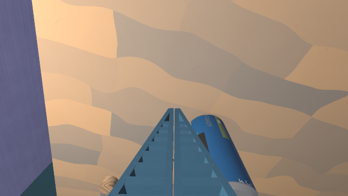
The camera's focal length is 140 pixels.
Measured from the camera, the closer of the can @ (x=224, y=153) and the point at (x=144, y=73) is the can @ (x=224, y=153).
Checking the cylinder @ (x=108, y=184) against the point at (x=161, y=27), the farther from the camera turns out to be the cylinder @ (x=108, y=184).
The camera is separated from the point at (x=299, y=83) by 206 mm.
